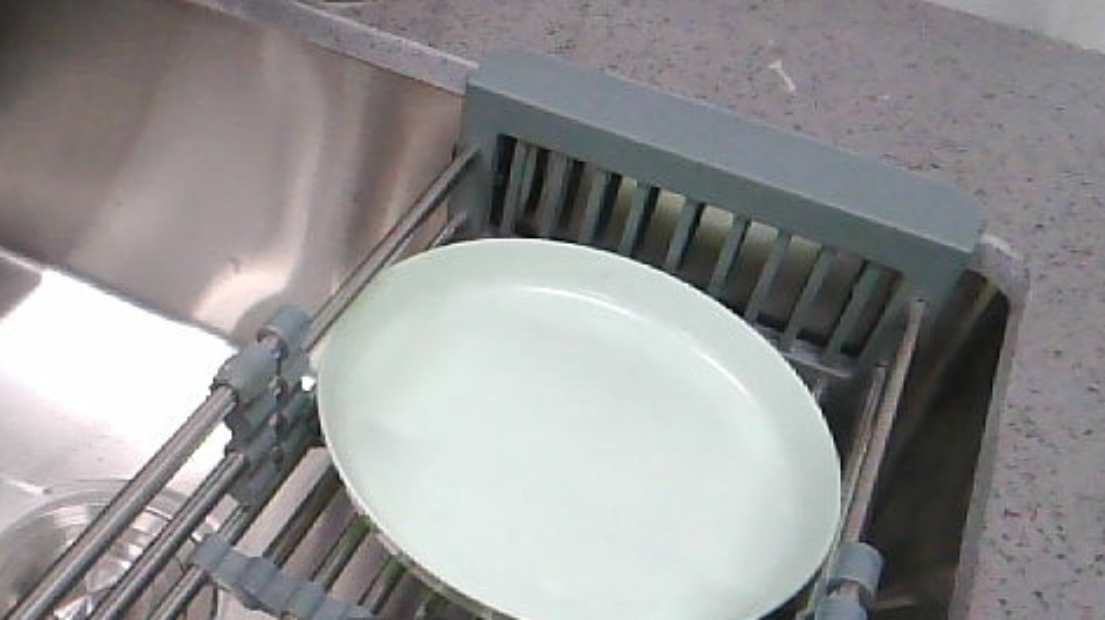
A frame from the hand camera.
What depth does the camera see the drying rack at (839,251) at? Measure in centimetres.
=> Approx. 41.3 cm.
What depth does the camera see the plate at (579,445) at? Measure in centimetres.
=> Approx. 38.9 cm.
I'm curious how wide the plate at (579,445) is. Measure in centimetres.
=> Approx. 17.1 cm.
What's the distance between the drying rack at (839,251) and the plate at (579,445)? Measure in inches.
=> Approx. 4.7 in.
